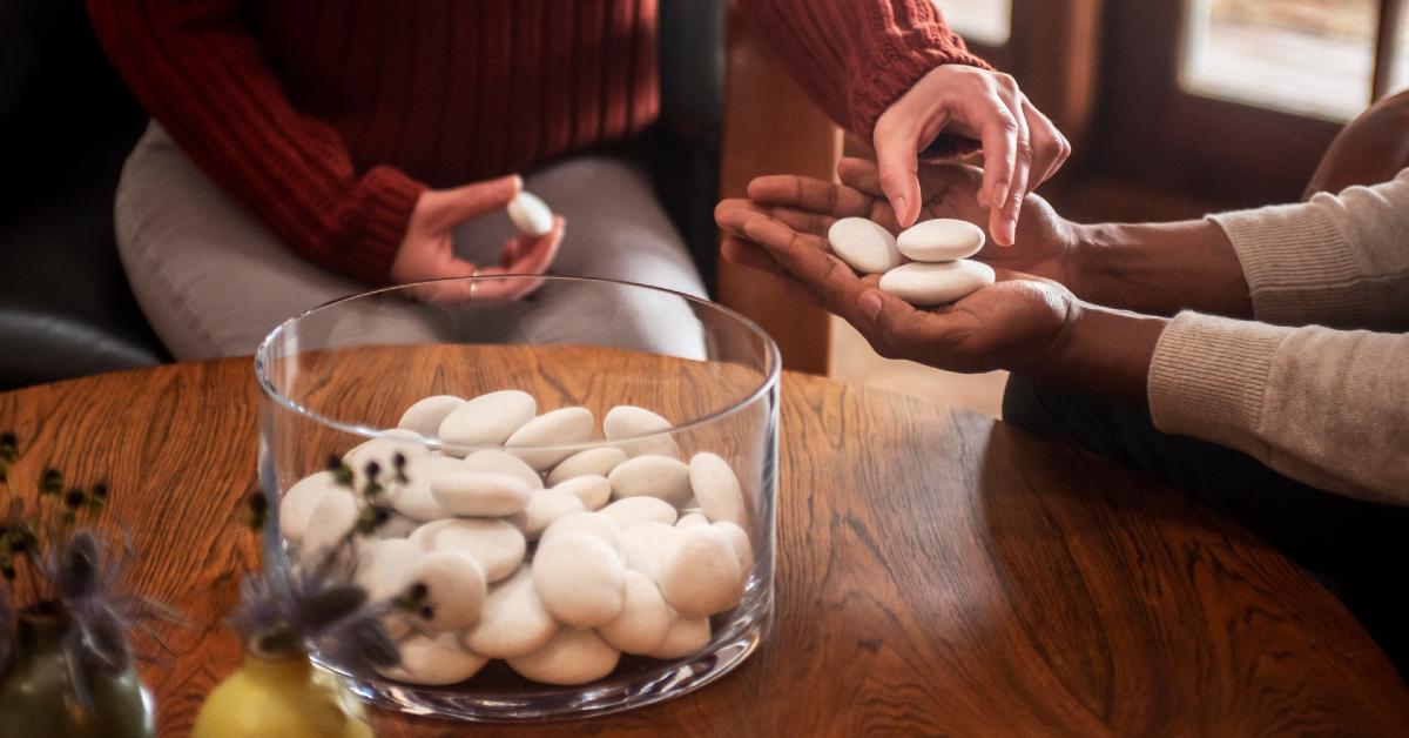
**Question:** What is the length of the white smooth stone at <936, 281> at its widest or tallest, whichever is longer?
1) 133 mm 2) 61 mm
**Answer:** 2

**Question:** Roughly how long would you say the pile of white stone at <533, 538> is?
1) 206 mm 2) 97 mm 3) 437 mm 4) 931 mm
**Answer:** 1

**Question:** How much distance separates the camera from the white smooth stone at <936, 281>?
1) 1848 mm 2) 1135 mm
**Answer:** 2

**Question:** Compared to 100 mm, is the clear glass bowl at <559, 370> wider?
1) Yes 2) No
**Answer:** 1

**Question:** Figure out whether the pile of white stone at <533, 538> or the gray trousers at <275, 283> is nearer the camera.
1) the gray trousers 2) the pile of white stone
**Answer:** 2

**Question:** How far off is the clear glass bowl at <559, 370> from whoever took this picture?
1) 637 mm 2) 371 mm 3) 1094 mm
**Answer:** 3

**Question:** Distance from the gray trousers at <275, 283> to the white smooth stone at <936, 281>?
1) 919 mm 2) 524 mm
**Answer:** 2

